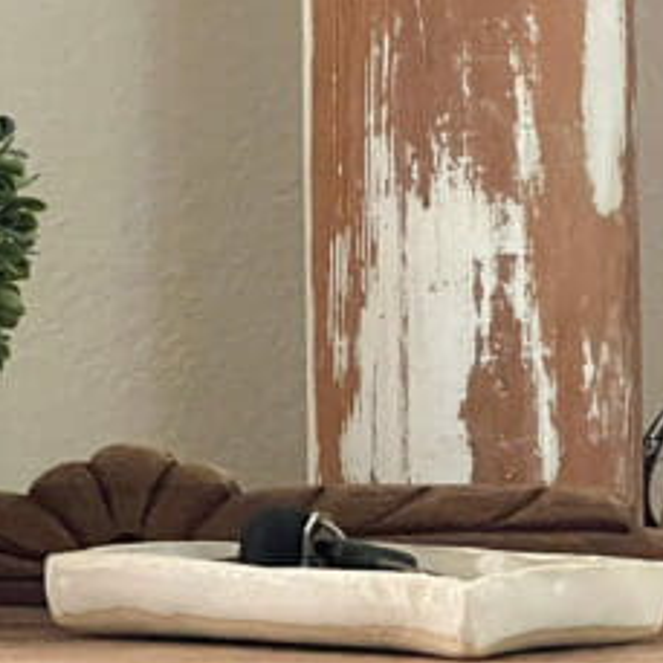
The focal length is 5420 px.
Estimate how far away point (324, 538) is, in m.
1.701
